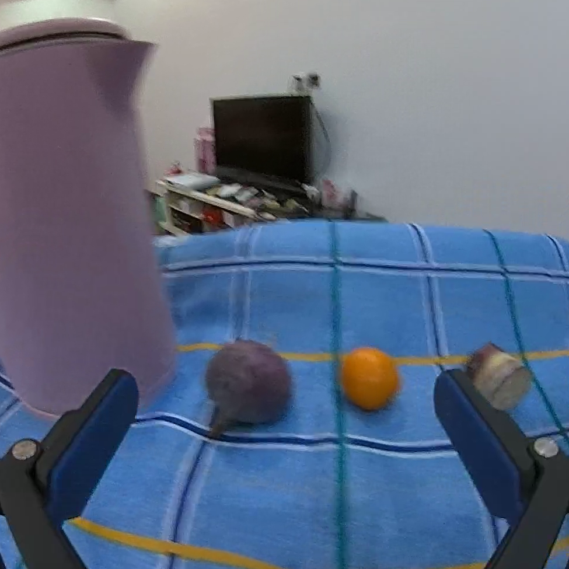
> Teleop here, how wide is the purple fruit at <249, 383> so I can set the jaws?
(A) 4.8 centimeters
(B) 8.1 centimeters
(A) 4.8 centimeters
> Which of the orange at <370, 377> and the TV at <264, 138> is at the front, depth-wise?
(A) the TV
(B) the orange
(B) the orange
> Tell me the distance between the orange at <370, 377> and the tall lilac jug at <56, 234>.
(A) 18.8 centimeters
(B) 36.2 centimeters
(A) 18.8 centimeters
